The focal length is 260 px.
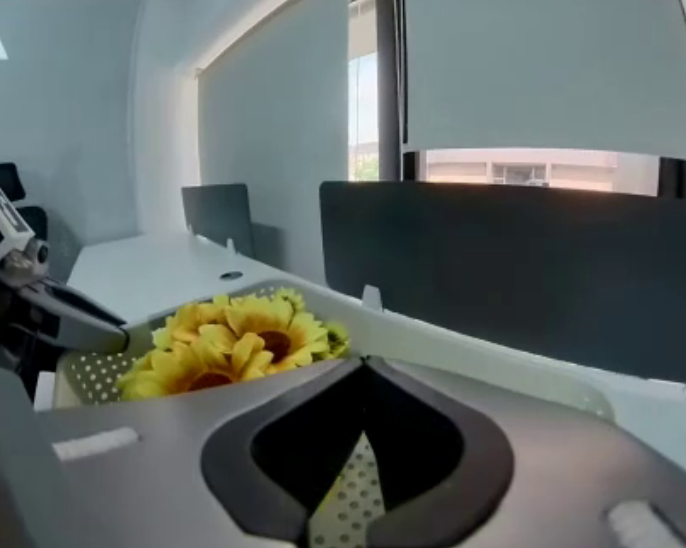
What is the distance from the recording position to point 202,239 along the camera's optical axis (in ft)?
3.703

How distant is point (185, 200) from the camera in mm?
1211

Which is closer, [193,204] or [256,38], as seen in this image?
[256,38]

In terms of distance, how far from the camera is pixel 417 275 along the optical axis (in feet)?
1.302

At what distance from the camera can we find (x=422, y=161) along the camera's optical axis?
0.656 meters

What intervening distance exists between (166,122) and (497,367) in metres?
1.854

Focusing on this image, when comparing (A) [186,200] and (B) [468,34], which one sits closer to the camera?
(B) [468,34]

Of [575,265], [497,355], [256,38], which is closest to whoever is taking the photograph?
[497,355]

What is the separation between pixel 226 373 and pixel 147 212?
5.460 ft

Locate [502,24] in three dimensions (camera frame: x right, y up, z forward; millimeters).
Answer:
(335, 530, 335)

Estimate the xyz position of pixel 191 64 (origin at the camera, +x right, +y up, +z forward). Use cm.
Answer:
(-92.0, 115.9, 110.5)

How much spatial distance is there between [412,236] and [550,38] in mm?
520

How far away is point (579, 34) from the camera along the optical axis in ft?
0.810

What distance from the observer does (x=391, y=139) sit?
0.645 meters

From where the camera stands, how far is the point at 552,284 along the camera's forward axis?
26.1 cm

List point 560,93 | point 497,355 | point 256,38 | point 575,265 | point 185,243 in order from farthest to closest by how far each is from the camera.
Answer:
point 185,243 → point 256,38 → point 560,93 → point 575,265 → point 497,355

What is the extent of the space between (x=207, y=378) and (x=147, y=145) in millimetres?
1701

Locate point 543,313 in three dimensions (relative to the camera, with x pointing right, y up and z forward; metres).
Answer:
(0.256, -0.060, 0.279)

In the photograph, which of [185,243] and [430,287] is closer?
[430,287]

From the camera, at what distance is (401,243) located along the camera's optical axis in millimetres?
396

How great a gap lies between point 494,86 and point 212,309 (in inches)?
25.06

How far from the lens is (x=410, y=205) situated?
36.2 centimetres

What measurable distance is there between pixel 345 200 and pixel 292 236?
51.0 centimetres
